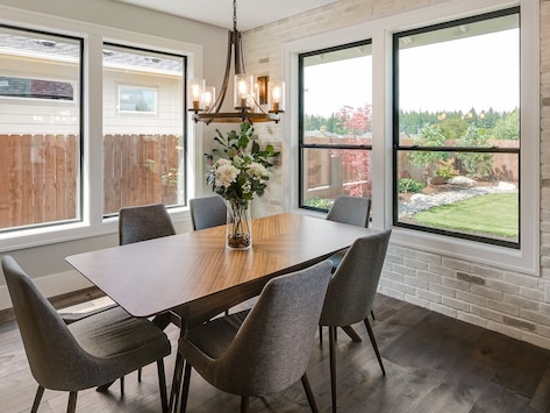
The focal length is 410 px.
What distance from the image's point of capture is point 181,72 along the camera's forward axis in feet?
15.5

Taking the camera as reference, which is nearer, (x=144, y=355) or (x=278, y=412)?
(x=144, y=355)

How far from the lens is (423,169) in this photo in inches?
145

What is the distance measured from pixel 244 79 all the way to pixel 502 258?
7.53 feet

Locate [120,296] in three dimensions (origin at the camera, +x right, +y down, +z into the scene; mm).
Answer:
(-679, 391, 1778)

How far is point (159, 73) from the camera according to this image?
457 centimetres

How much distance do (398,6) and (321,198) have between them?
80.7 inches

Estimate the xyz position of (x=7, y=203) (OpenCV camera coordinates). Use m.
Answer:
(-2.40, -0.03, 3.59)

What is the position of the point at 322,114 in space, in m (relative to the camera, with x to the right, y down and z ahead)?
(0.53, -1.02, 4.54)

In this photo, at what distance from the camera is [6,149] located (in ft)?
11.6

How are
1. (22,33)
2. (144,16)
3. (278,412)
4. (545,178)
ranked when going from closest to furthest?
1. (278,412)
2. (545,178)
3. (22,33)
4. (144,16)

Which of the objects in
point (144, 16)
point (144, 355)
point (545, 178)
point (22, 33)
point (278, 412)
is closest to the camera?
point (144, 355)

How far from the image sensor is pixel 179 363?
1902 millimetres

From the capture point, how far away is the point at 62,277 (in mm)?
3811

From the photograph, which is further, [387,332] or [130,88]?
[130,88]

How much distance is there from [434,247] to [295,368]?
218 cm

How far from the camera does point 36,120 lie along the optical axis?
12.1ft

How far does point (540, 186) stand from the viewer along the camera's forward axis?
288cm

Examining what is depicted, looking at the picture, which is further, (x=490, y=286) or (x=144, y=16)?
(x=144, y=16)

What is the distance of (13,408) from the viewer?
219 centimetres

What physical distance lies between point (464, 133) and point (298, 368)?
253 centimetres

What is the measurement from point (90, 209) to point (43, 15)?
178cm

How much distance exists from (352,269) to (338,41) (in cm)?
274
